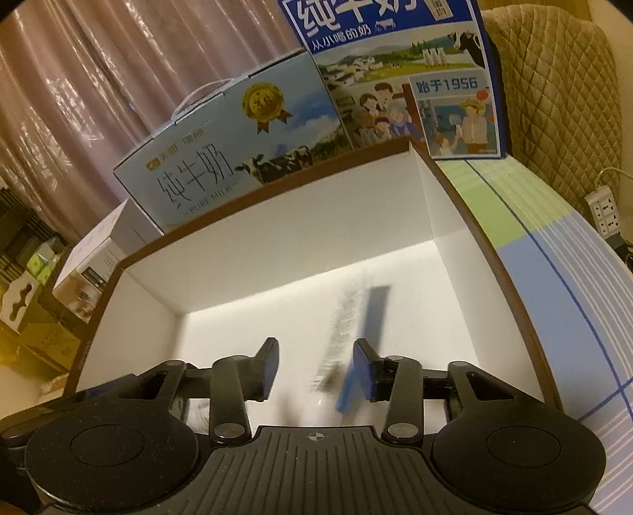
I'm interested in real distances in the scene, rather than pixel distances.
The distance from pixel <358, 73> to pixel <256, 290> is 29.6cm.
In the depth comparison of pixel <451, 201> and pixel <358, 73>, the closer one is pixel <451, 201>.
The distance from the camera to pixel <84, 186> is 109.5cm.
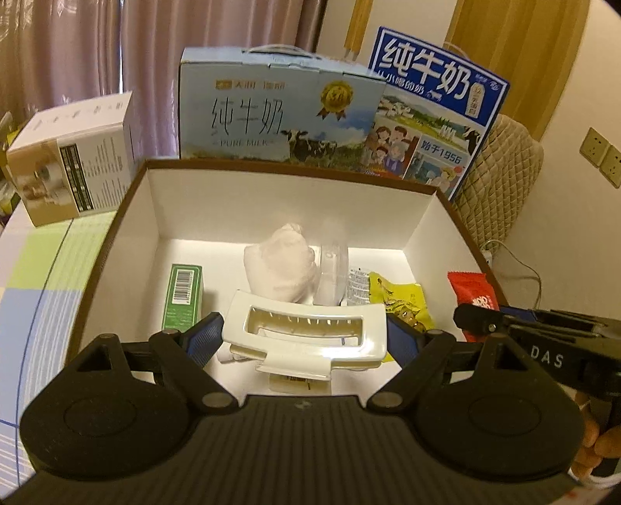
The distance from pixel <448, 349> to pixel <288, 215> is 26.5cm.
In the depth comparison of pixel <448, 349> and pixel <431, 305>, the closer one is pixel <448, 349>.
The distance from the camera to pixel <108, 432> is 4.1cm.
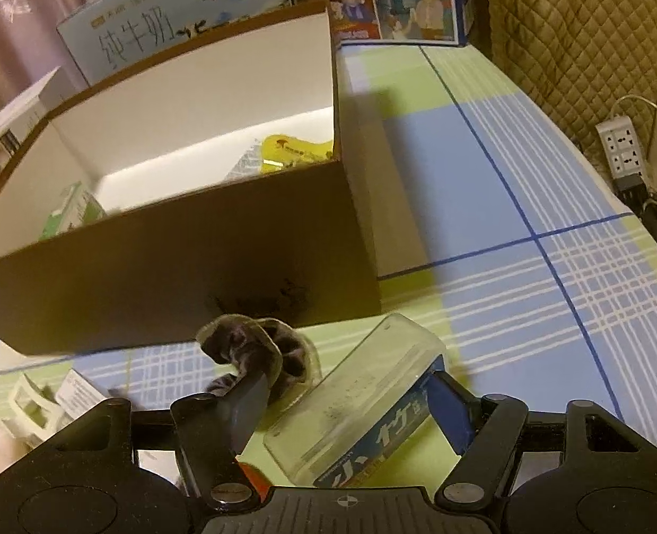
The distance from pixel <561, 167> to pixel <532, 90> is 36.3cm.
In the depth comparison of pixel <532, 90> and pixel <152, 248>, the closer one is pixel <152, 248>.
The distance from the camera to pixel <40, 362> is 28.6cm.
